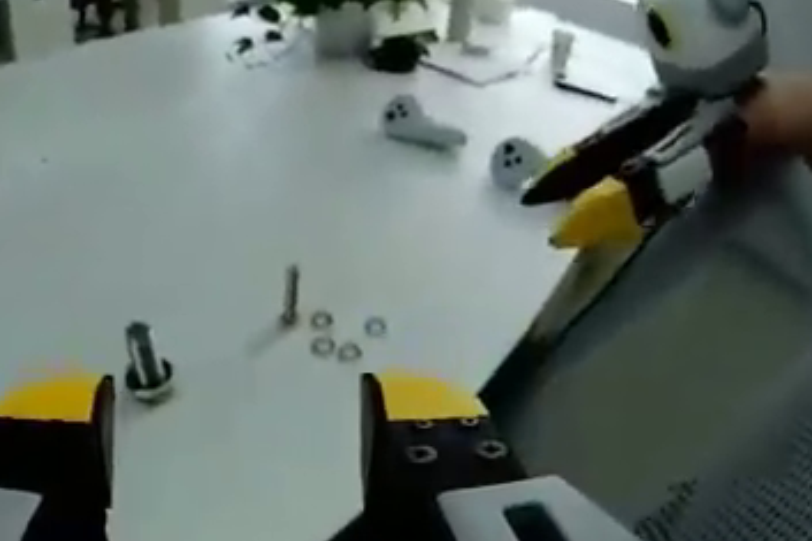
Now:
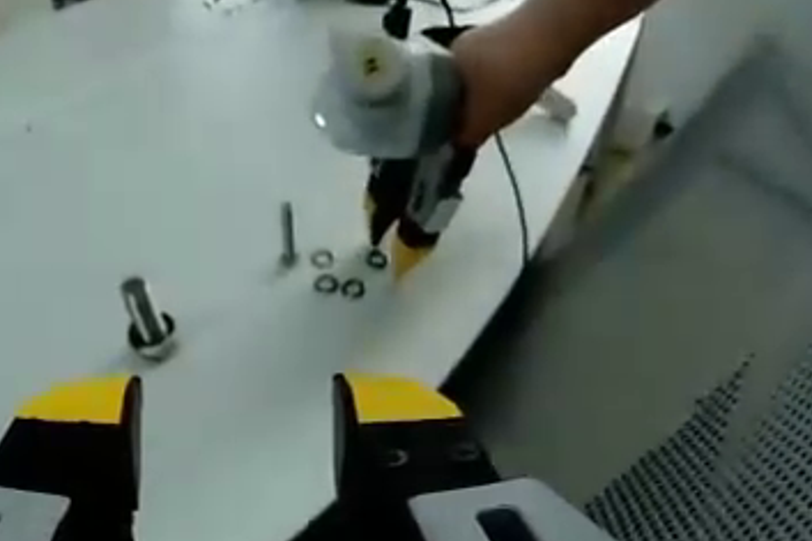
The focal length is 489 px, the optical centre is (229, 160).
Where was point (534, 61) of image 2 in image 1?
moved
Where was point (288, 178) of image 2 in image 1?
[296, 241]
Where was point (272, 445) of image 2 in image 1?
[257, 495]
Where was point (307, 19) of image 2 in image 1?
[326, 82]
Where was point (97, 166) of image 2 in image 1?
[109, 207]
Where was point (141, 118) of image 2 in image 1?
[156, 164]
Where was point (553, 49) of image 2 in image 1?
moved
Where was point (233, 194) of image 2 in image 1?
[240, 250]
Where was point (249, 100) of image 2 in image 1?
[263, 157]
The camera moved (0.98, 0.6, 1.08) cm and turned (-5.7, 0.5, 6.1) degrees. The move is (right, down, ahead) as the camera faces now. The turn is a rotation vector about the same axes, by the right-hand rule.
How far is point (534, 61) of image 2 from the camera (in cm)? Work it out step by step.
Match in image 1: it moved, so can't triangulate
Depth by eye ≈ 23.1 cm
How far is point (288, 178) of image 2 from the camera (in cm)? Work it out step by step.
Match in image 1: (296, 241)
Lens distortion: small
Corrected for the turn = (296, 241) rotated by (5.7, -0.5, -6.1) degrees = (297, 184)
Shift in x = 297 - 288 = 9 px, too small to triangulate
Depth by eye ≈ 48.8 cm
